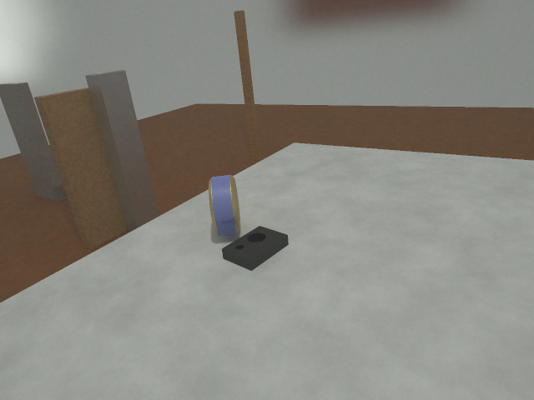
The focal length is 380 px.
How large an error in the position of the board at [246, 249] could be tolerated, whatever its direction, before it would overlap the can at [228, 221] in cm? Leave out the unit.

1.6

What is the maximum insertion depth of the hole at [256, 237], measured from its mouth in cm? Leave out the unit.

1.3

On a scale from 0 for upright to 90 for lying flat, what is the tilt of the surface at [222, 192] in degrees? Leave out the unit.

49

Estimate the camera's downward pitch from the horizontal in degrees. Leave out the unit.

23

